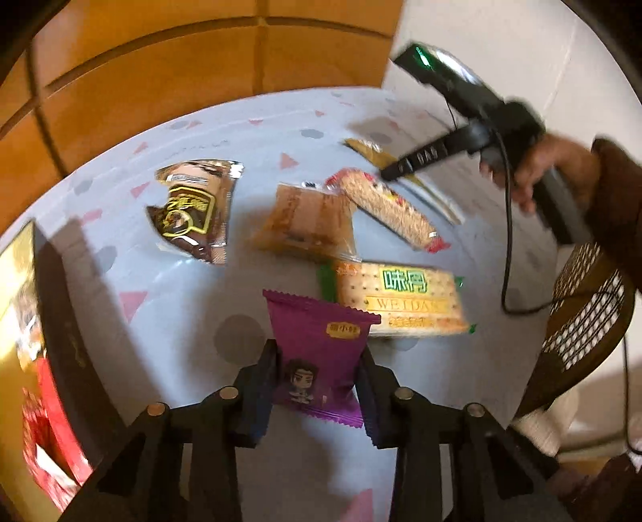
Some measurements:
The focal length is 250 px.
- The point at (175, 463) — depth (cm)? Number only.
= 5.3
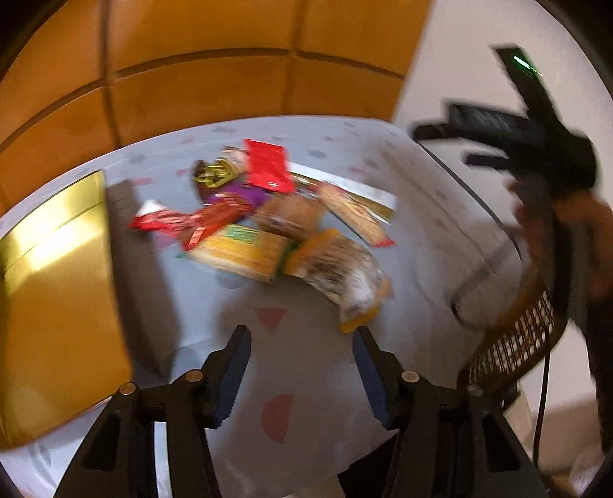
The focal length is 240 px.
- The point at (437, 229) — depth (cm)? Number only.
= 29.2
